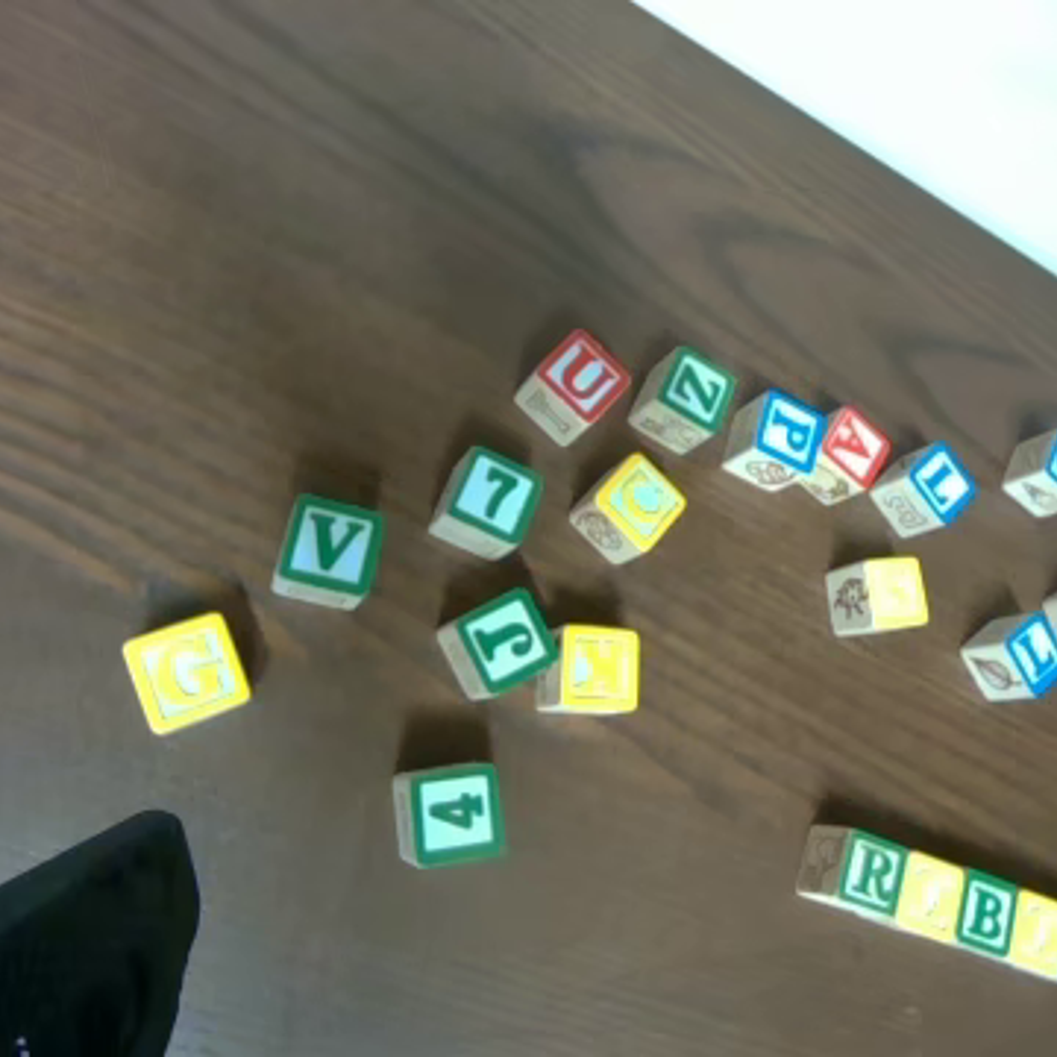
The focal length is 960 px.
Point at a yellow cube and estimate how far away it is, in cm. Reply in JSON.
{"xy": [180, 659], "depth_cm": 29.7}
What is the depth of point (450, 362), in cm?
38.9
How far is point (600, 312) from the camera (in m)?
0.422
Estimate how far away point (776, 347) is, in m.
0.458
